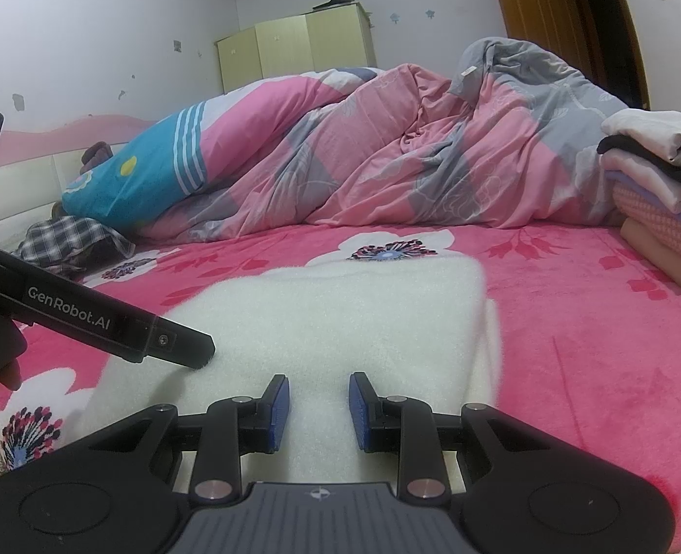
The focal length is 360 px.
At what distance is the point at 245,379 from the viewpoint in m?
0.14

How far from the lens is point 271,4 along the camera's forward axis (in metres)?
2.29

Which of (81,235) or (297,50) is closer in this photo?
(81,235)

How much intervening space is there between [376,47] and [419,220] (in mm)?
2311

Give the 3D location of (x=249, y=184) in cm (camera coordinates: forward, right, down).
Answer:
(76.4, -19.7, -20.5)

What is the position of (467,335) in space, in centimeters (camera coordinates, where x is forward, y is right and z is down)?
(15.2, 5.6, 2.5)

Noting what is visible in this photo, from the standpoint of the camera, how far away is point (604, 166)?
44.6 cm

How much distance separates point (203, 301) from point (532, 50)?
2.867 ft

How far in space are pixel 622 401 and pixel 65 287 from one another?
0.27 m

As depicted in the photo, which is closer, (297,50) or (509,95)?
(509,95)

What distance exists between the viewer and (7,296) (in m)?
0.08

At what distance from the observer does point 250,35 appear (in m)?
2.06

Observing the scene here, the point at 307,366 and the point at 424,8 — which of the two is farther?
the point at 424,8

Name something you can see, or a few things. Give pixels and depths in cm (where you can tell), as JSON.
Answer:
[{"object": "brown wooden door", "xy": [553, 21]}, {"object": "pale cabinet", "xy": [294, 46], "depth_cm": 203.2}]

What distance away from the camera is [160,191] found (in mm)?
764

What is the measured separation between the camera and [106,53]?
1274 millimetres

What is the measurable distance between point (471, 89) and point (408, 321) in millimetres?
693

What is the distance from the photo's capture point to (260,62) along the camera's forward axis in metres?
2.12
